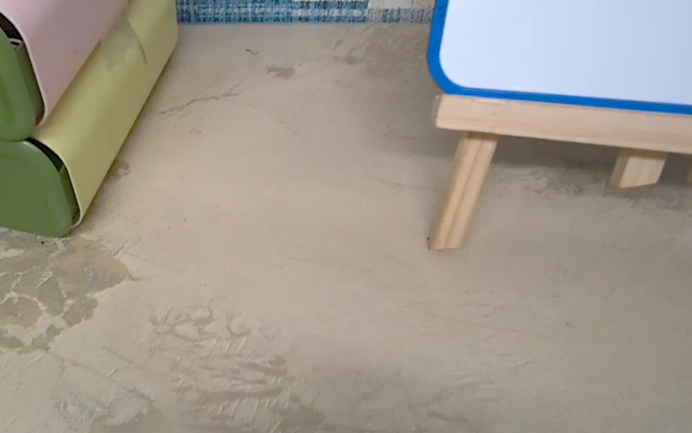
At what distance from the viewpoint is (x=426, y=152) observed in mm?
397

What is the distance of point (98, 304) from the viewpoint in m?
0.28

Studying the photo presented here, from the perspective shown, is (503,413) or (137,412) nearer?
(137,412)

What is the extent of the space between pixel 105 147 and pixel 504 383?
24.4 centimetres

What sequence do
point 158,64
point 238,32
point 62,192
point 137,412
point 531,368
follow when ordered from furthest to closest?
1. point 238,32
2. point 158,64
3. point 531,368
4. point 62,192
5. point 137,412

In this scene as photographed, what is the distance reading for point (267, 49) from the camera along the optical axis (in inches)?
18.24

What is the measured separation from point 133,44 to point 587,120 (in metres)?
0.25

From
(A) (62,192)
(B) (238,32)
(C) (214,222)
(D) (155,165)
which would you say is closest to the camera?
(A) (62,192)

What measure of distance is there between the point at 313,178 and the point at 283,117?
6.3 cm

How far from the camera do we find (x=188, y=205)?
338mm

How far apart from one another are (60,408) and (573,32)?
28.8 centimetres

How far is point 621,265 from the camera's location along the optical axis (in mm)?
351

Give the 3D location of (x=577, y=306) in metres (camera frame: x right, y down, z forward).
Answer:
(0.109, 0.042, 0.330)

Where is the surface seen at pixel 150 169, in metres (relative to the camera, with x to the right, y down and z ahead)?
(-0.133, -0.030, 0.356)

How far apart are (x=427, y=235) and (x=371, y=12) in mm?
268

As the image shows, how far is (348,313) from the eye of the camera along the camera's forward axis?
1.002ft

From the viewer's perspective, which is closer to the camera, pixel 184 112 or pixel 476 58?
pixel 476 58

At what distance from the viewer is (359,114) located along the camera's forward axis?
1.361 feet

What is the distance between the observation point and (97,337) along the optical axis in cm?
27.1

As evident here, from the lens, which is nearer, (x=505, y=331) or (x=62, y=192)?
(x=62, y=192)

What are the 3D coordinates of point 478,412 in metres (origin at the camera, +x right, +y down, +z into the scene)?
(0.054, 0.082, 0.282)

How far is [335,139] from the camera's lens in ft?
1.30

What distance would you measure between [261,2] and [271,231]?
27.3cm
